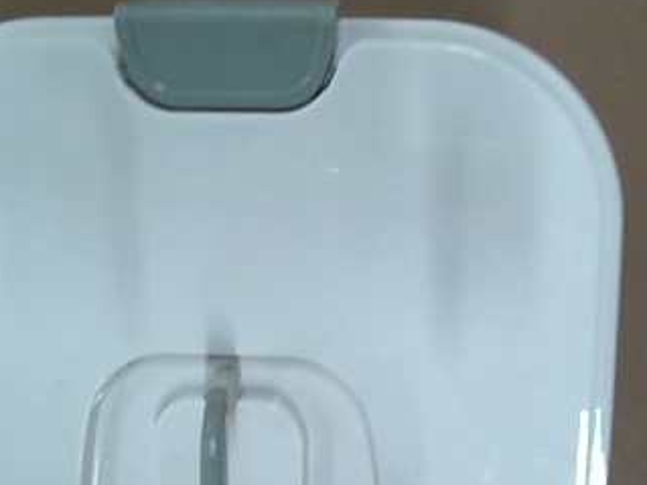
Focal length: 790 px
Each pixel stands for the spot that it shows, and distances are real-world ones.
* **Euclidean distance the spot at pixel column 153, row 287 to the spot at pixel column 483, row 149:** 108 mm
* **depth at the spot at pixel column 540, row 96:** 226 mm
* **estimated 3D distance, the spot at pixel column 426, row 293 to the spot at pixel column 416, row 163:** 39 mm
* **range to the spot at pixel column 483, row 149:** 229 mm
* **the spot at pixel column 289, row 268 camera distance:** 239 mm
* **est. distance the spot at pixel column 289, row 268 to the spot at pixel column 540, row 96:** 89 mm
